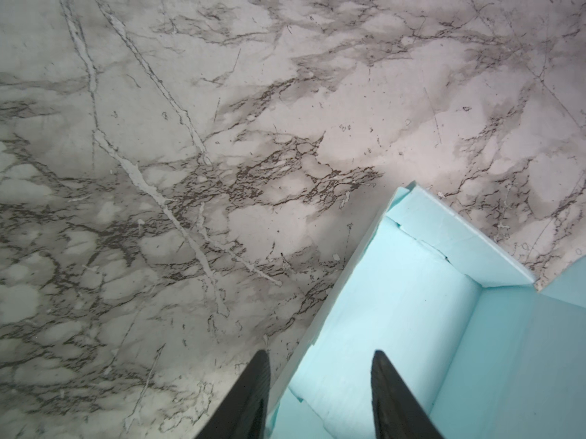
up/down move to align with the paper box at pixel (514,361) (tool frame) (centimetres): down by 4
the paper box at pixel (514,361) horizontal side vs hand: right
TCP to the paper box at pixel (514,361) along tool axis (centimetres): 3
